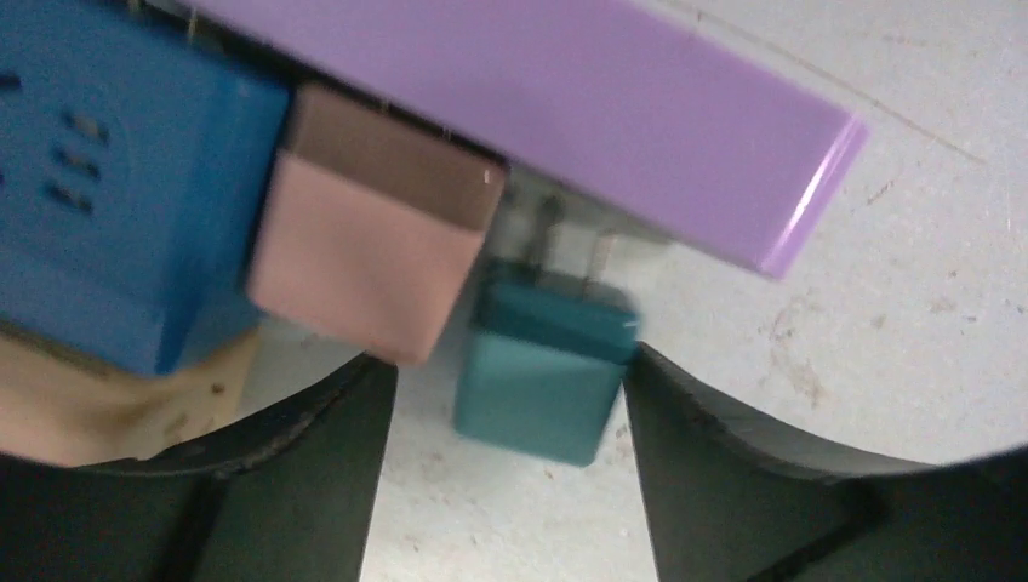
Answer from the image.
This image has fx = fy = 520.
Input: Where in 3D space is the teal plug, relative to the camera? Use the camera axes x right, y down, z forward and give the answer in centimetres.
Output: (0.9, 0.8, 12.4)
